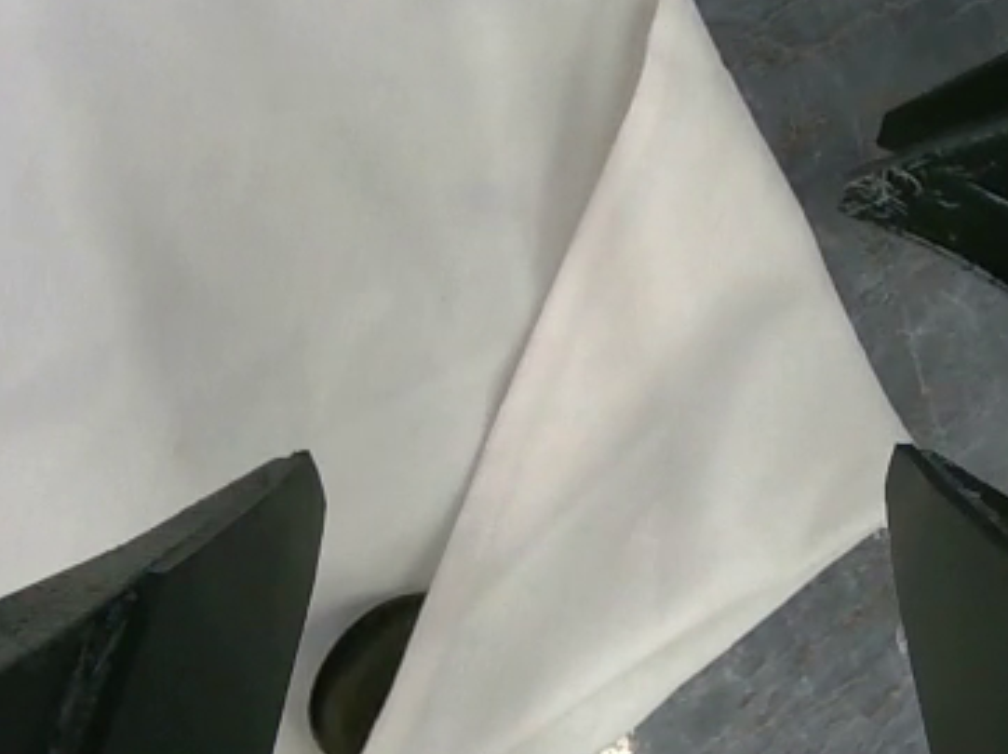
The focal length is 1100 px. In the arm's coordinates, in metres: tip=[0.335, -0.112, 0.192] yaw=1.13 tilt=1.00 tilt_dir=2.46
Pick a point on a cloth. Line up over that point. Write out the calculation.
Cloth: pixel (283, 121)
Spot straight below the gripper: (386, 449)
Error right in the image: about -0.031 m
Error up in the image: about 0.092 m
Image right, in the arm's axes = (cos(yaw), sin(yaw)) = (cos(1.13), sin(1.13)) = (0.427, 0.904)
Image up, in the arm's axes = (-sin(yaw), cos(yaw)) = (-0.904, 0.427)
Move = error right * image right + error up * image up = -0.031 * (0.427, 0.904) + 0.092 * (-0.904, 0.427) = (-0.096, 0.011) m
Target = tip + move = (0.335, -0.112) + (-0.096, 0.011) = (0.239, -0.101) m
Length of the move = sqrt((-0.096)^2 + 0.011^2) = 0.097 m
Already lined up (within 0.02 m)? 0.097 >= 0.02, so no
